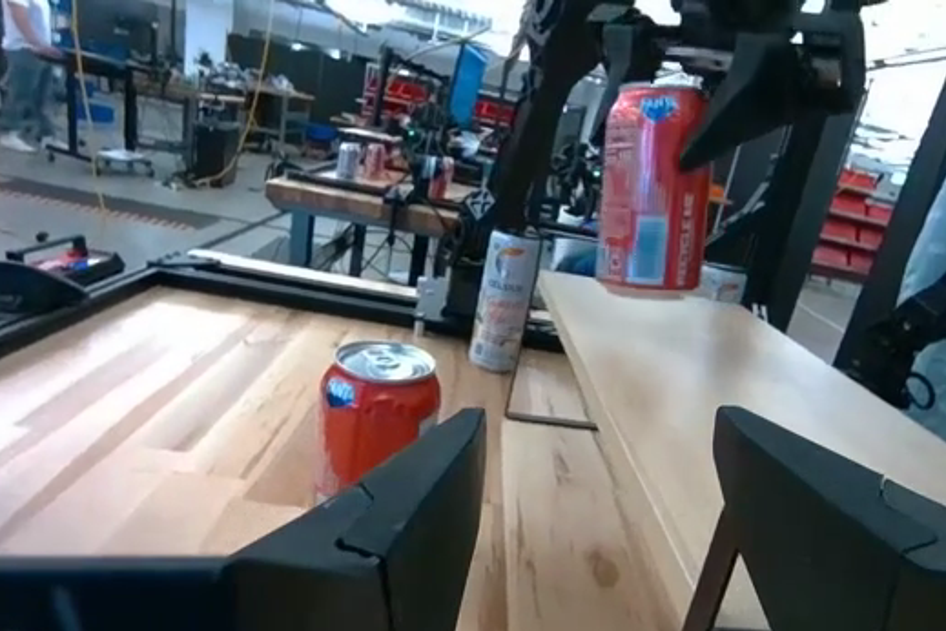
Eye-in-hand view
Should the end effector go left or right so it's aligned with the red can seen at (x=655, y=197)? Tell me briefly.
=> For the red can seen at (x=655, y=197), it's right.
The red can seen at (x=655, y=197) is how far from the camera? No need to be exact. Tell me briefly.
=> The camera is 34 cm from the red can seen at (x=655, y=197).
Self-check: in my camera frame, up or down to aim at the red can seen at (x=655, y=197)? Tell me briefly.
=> Direction: up.
